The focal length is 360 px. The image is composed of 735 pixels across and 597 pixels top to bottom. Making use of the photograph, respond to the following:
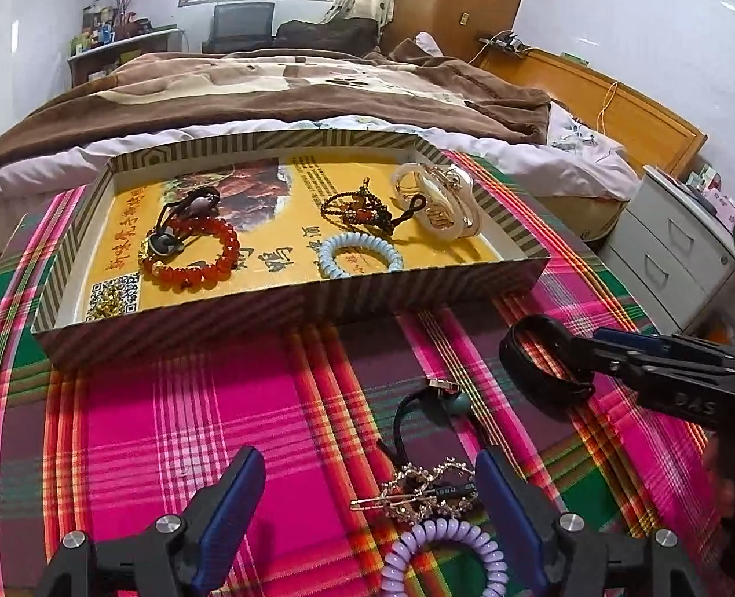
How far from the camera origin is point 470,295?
227mm

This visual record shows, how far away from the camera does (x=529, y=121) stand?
3.398ft

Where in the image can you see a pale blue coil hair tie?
(359, 252)

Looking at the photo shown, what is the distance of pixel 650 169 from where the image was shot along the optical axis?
2.476ft

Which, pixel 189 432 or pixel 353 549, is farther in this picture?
pixel 189 432

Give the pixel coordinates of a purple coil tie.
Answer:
[443,577]

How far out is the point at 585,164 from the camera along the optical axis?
88.7 cm

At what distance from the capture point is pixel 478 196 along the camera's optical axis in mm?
302

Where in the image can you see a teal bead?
(457,405)

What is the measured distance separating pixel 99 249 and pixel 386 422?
24.1 centimetres

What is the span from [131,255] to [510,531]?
0.26 meters

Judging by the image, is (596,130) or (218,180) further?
(596,130)

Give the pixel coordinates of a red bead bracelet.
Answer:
(189, 258)

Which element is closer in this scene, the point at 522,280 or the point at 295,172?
the point at 522,280

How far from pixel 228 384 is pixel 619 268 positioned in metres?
1.16

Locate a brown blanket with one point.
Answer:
(273, 84)

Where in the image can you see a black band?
(542, 365)

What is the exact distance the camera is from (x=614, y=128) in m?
1.14

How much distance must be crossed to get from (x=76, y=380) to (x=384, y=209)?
230mm

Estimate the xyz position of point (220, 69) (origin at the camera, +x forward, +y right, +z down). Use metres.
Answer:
(0.856, -0.436, -0.720)

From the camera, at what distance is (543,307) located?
24.7cm

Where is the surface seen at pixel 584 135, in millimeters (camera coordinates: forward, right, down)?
(991, 743, -610)

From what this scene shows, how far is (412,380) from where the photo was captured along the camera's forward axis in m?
0.18
